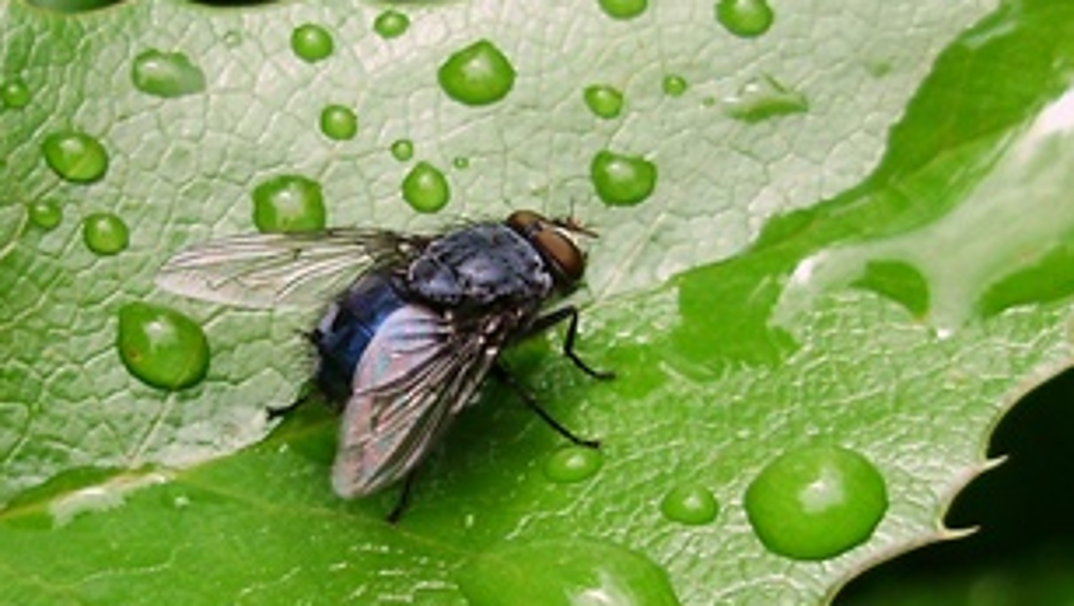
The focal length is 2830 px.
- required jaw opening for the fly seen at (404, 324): 1.0 cm
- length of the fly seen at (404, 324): 1.5 cm
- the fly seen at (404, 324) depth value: 10.0 cm
